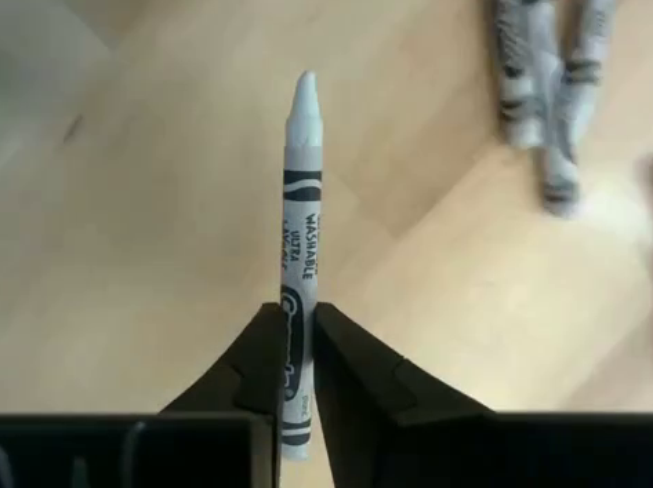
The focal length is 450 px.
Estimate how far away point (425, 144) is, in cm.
12.6
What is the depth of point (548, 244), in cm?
14.9
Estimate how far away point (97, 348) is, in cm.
11.5
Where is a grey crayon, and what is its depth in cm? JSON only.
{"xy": [304, 152], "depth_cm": 9.1}
